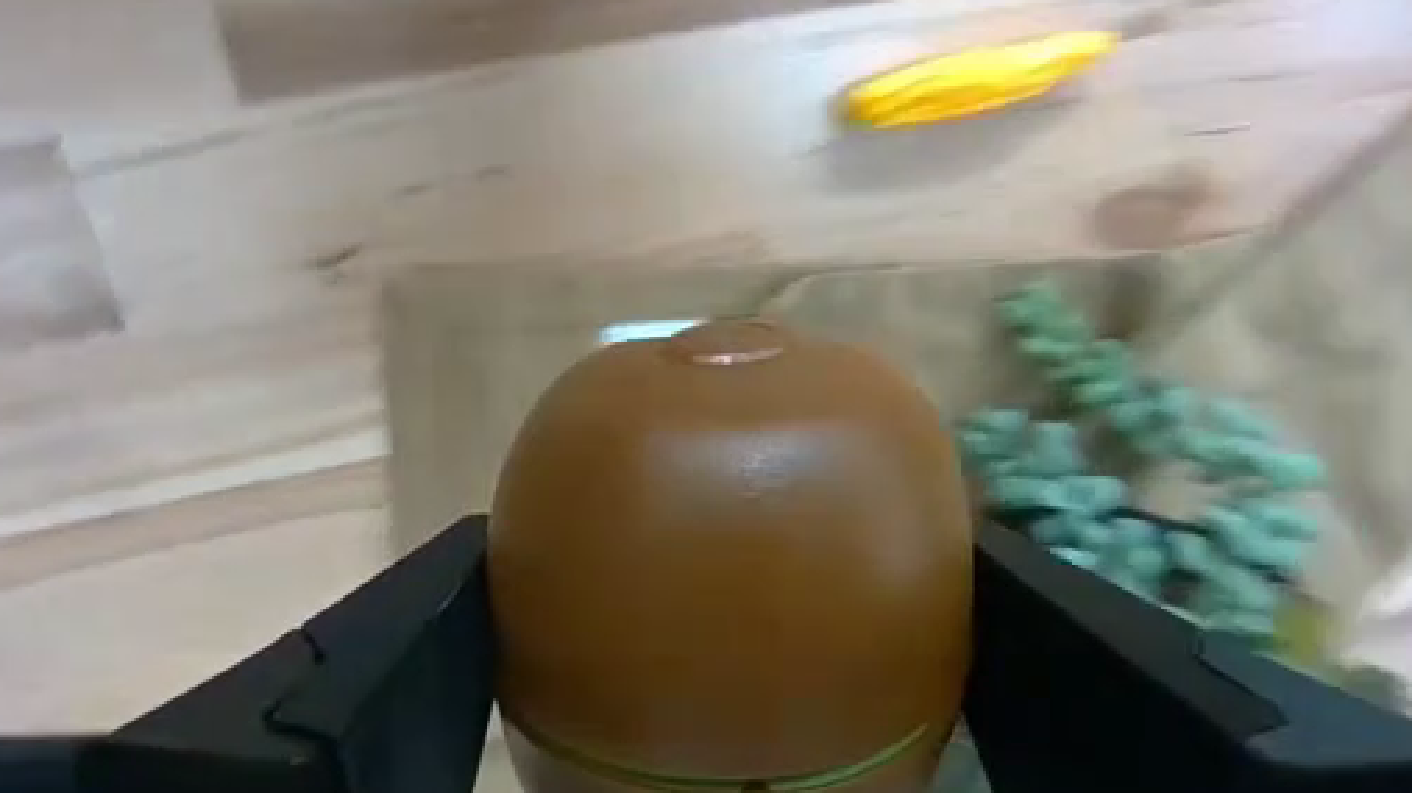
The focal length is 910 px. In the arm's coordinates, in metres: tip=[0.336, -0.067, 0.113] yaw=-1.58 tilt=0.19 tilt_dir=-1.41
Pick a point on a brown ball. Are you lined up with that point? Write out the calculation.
Brown ball: at (728, 591)
Spot straight below the gripper: (738, 562)
Gap right in the picture ~ -0.008 m
Gap up in the picture ~ 0.012 m (measured parallel to the ground, though from here the point appears below the landing spot)
Picture right, in the arm's axes = (cos(yaw), sin(yaw)) = (cos(-1.58), sin(-1.58)) = (-0.009, -1.000)
Picture up, in the arm's axes = (-sin(yaw), cos(yaw)) = (1.000, -0.009)
Move = gap right * picture right + gap up * picture up = -0.008 * (-0.009, -1.000) + 0.012 * (1.000, -0.009) = (0.012, 0.008) m
Target = tip + move = (0.336, -0.067) + (0.012, 0.008) = (0.348, -0.059) m
Distance to move = sqrt(0.012**2 + 0.008**2) = 0.014 m
Lined up (within 0.02 m)? 0.014 < 0.02, so yes
